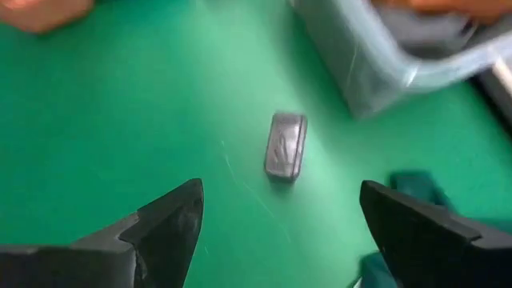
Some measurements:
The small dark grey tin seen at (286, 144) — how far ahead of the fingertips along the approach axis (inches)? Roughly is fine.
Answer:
Approx. 5in.
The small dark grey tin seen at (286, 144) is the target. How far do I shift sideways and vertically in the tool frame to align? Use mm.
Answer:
Move 13mm right and 22mm down.
